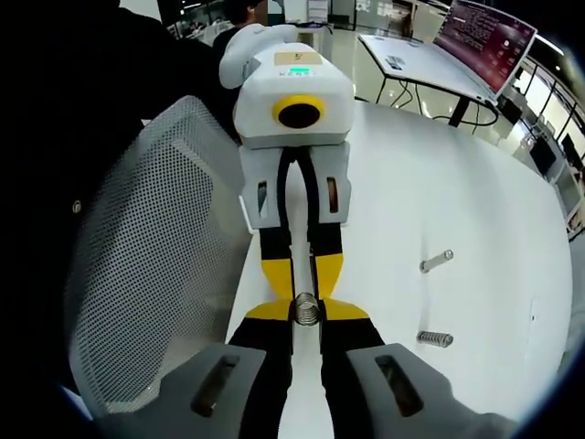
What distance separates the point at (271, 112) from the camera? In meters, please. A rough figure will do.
0.09 m, roughly.
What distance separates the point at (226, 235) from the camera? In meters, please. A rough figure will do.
0.25 m, roughly.
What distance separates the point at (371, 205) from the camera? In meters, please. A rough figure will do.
0.26 m, roughly.
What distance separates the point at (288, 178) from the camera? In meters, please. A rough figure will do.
0.29 m, roughly.
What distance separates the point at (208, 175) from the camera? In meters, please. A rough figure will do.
0.22 m, roughly.
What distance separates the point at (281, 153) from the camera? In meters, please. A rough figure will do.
0.13 m, roughly.
